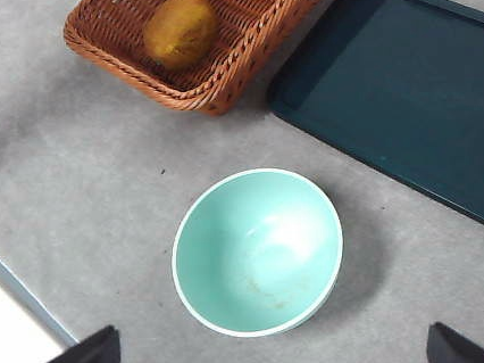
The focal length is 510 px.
Test: the teal bowl @ (x=256, y=250) width greater than 6.1 cm? Answer yes or no.
=> yes
Report the point-to-point distance between the teal bowl @ (x=256, y=250) and the plate @ (x=448, y=95). Answer in a sentence.
=> In the real scene, the teal bowl @ (x=256, y=250) and the plate @ (x=448, y=95) are separated by 20 cm, point to point.
